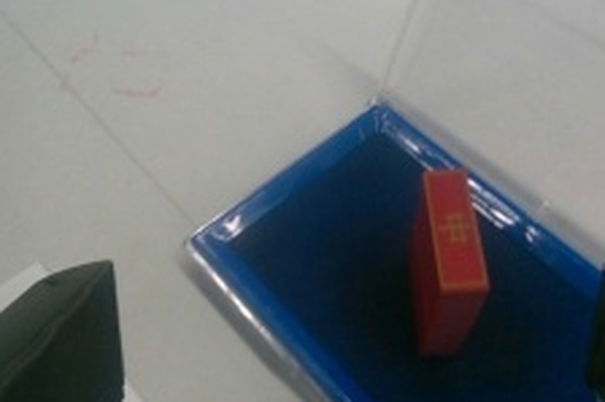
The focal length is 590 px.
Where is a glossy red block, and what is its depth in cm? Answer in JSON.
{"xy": [446, 260], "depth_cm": 12.8}
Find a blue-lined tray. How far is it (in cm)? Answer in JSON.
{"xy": [365, 381], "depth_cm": 15.8}
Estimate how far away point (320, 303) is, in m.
0.17
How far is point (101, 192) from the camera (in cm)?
21.6
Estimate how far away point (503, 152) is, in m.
0.21
